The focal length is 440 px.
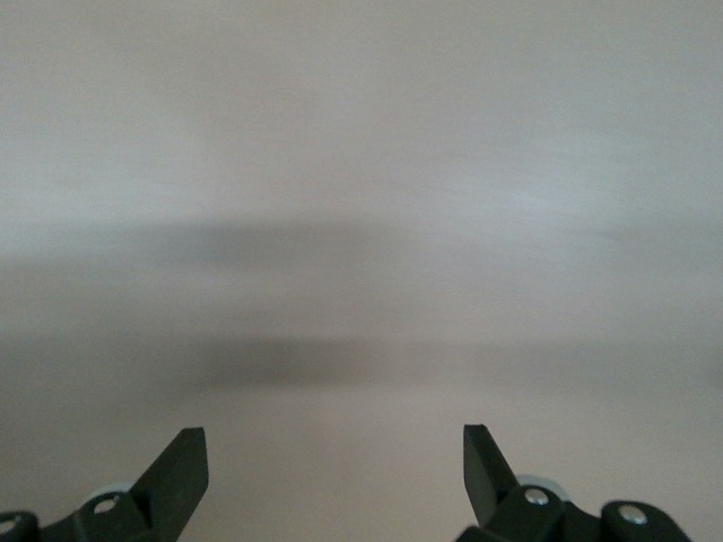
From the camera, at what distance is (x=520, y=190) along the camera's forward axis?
0.911 ft

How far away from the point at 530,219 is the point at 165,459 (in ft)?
0.795

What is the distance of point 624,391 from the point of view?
29.2cm

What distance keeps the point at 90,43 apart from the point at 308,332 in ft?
0.764

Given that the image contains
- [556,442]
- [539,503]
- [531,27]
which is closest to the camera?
[539,503]

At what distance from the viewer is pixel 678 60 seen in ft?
0.862

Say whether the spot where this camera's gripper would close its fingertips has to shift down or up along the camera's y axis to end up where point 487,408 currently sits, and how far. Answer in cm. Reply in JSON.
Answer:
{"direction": "down", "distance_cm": 3.3}

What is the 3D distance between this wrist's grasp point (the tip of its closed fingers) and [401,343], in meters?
0.136

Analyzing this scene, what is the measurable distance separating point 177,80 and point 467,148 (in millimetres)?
189

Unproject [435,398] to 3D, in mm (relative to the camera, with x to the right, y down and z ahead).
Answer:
(49, 86, 298)

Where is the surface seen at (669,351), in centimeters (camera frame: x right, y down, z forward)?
(20.3, 5.2, 28.8)

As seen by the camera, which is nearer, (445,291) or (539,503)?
(539,503)

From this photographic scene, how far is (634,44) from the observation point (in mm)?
263

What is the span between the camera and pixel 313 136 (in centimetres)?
27.8

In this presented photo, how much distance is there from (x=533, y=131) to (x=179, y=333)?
0.269 meters

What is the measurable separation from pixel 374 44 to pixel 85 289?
25.2 centimetres

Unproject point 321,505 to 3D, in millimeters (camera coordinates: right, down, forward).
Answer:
(-31, 167, 312)

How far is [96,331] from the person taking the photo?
0.992 feet

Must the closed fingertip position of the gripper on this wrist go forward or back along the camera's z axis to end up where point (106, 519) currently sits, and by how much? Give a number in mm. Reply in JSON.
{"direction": "back", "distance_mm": 66}

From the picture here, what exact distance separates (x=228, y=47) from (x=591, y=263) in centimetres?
27.0

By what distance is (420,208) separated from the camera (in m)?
0.282

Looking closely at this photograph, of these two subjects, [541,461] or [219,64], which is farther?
[541,461]

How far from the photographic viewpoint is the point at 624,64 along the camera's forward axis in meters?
0.265

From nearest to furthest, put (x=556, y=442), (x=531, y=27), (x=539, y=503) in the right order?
(x=539, y=503)
(x=531, y=27)
(x=556, y=442)

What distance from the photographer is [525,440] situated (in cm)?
29.9

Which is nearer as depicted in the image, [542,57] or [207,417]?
[542,57]

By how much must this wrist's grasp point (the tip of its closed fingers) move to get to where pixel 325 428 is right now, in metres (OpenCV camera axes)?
(-0.016, 0.049, 0.141)
